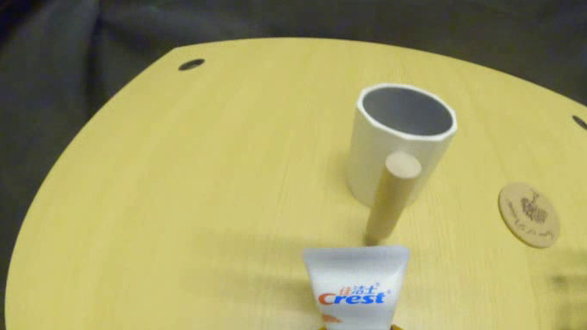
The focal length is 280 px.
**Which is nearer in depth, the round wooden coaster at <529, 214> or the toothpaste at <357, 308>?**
The toothpaste is closer to the camera.

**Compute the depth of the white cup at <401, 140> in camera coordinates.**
Somewhere near 17.4 centimetres.

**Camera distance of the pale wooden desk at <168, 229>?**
23.9 centimetres from the camera.

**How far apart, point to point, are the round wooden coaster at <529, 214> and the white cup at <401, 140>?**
About 20.4 centimetres.

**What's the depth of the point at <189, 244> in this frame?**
Close to 22.6 centimetres.

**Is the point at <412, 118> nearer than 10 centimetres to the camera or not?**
no

